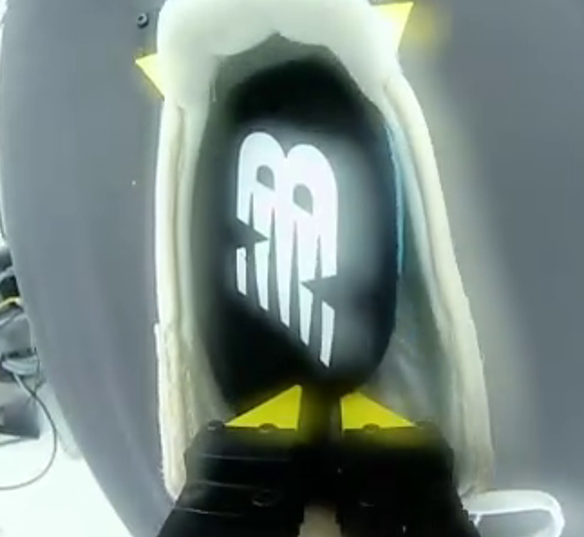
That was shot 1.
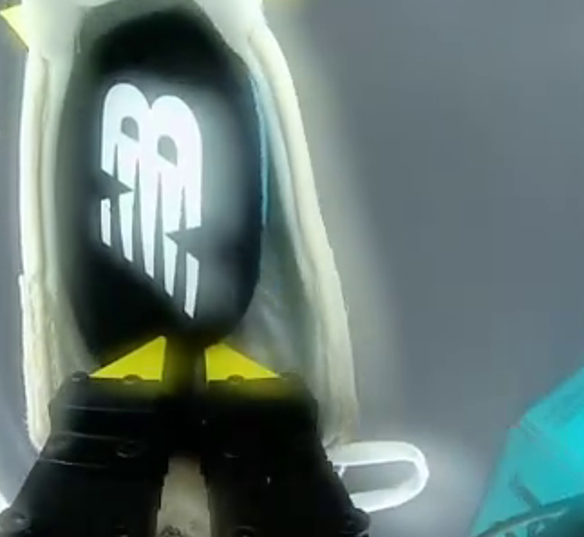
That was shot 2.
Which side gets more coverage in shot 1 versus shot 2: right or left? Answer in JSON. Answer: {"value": "left"}
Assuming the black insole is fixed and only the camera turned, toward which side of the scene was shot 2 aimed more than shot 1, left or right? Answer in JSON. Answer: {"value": "right"}
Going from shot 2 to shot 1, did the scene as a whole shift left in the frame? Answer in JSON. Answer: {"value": "no"}
